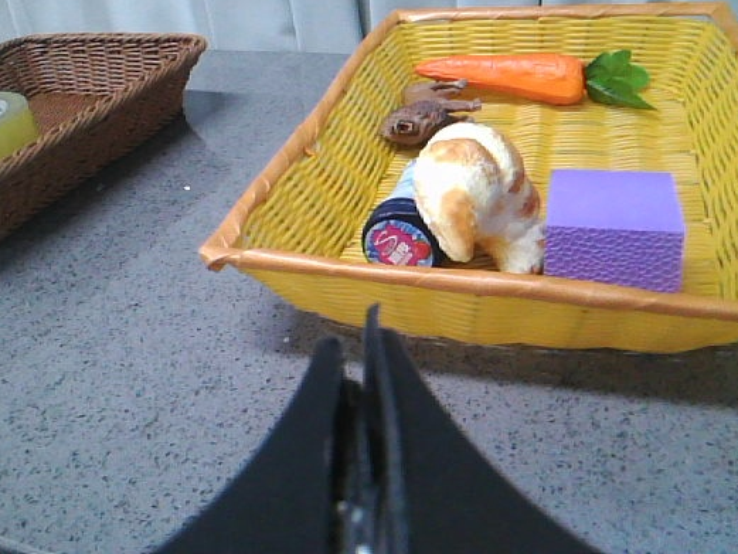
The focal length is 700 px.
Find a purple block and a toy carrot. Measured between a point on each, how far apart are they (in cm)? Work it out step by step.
Purple block: pixel (614, 221), depth ≈ 32.5 cm
Toy carrot: pixel (551, 78), depth ≈ 56.0 cm
Difference in the image plane ≈ 11.4 cm
Depth difference = 56.0 - 32.5 = 23.5 cm
Straight-line distance = √(difference in the image plane² + depth difference²) = √(11.4² + 23.5²) = 26.1 cm
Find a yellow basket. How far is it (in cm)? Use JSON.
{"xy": [724, 129], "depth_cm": 46.5}
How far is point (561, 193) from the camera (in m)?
0.351
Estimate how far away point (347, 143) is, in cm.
50.3
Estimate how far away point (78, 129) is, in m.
0.506
